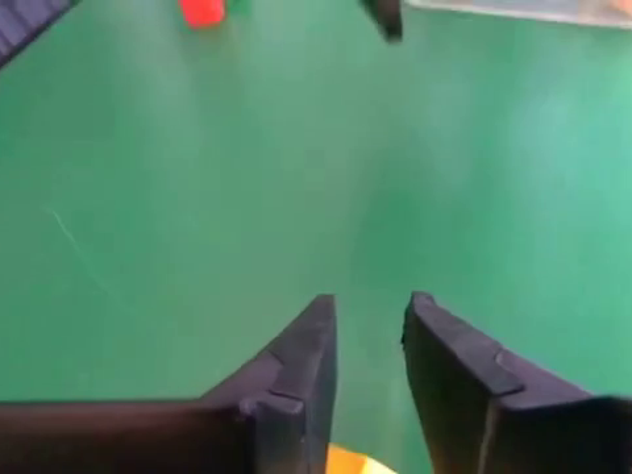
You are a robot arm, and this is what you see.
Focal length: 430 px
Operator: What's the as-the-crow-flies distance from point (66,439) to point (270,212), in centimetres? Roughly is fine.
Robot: It comes to 17 centimetres.
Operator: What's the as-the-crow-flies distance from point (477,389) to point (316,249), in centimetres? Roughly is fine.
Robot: It comes to 13 centimetres.
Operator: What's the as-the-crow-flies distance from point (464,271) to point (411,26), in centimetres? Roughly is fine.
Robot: It comes to 18 centimetres.
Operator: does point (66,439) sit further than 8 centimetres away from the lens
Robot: No
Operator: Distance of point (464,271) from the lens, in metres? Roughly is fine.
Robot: About 0.17 metres.
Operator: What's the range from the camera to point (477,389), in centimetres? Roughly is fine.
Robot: I'd estimate 6 centimetres.
